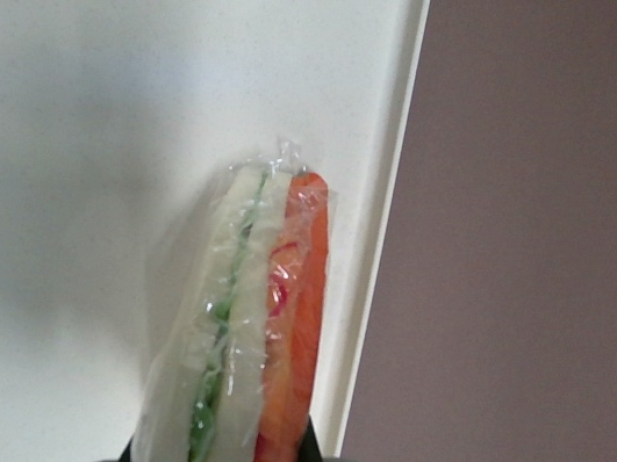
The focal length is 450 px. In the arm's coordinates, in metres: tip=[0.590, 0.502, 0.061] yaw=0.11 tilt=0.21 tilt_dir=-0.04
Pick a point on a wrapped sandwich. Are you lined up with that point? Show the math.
Wrapped sandwich: at (241, 349)
Where the gripper would land: (230, 432)
Offset right in the image ≈ 0.000 m
Offset up in the image ≈ 0.039 m
Image right, in the arm's axes = (cos(yaw), sin(yaw)) = (cos(0.11), sin(0.11)) = (0.994, 0.110)
Image up, in the arm's axes = (-sin(yaw), cos(yaw)) = (-0.110, 0.994)
Move = offset right * image right + offset up * image up = 0.000 * (0.994, 0.110) + 0.039 * (-0.110, 0.994) = (-0.004, 0.039) m
Goal = tip + move = (0.590, 0.502) + (-0.004, 0.039) = (0.586, 0.541) m
Distance to move = sqrt((-0.004)^2 + 0.039^2) = 0.039 m
Lined up (within 0.02 m)? 0.039 >= 0.02, so no
